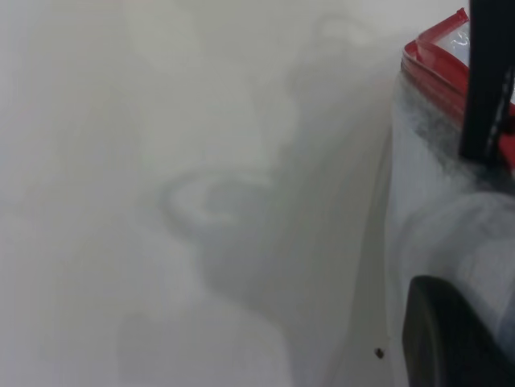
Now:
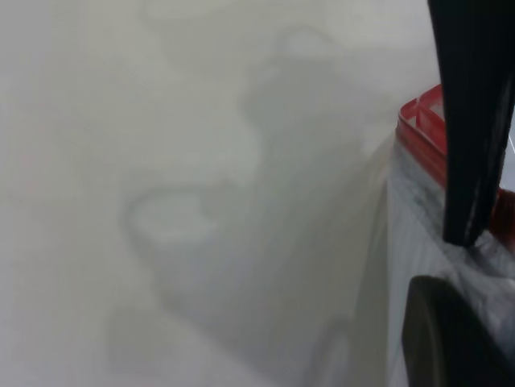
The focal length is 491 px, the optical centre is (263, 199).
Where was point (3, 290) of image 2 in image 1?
[69, 234]
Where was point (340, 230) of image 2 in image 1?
[370, 186]
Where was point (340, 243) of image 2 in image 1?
[370, 197]
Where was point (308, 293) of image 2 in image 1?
[342, 240]
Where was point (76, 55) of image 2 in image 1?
[122, 34]
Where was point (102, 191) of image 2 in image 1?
[152, 151]
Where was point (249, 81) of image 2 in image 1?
[281, 56]
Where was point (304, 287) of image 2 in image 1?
[338, 234]
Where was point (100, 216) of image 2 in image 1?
[151, 173]
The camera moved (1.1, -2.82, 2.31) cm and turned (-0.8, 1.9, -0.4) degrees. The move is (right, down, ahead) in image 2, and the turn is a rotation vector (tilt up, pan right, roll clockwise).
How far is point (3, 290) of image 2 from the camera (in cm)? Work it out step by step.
Same point in image 1: (69, 234)
Lens distortion: small
With the camera's turn undone = (69, 234) rotated by (0.8, -1.9, 0.4) degrees = (50, 226)
Shift in y = 226 − 290 = -64 px
Pixels from centre = 226 − 199 = 27 px
Depth = (focal length × move down − pixels from centre × move ahead) / shift = (491 × (-2.82) − 27 × 2.31) / (-64) = (-1384.62 − 62.37) / (-64) = -1446.99 / (-64) = 22.6 cm
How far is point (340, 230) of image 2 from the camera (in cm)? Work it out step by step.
Same point in image 1: (370, 186)
Lens distortion: small
With the camera's turn undone = (370, 186) rotated by (0.8, -1.9, 0.4) degrees = (353, 180)
Shift in y = 180 − 230 = -50 px
Pixels from centre = 180 − 199 = -19 px
Depth = (focal length × move down − pixels from centre × move ahead) / shift = (491 × (-2.82) − (-19) × 2.31) / (-50) = (-1384.62 − (-43.89)) / (-50) = -1340.73 / (-50) = 26.8 cm
